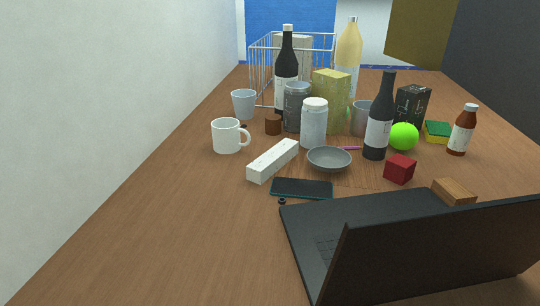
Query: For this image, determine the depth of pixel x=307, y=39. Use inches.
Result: 45.6 inches
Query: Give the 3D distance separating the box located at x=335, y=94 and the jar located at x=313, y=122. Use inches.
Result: 5.0 inches
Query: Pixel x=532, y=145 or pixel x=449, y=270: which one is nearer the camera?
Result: pixel x=449, y=270
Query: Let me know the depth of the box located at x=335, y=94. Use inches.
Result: 33.9 inches
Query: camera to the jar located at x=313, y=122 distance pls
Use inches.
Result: 31.5 inches
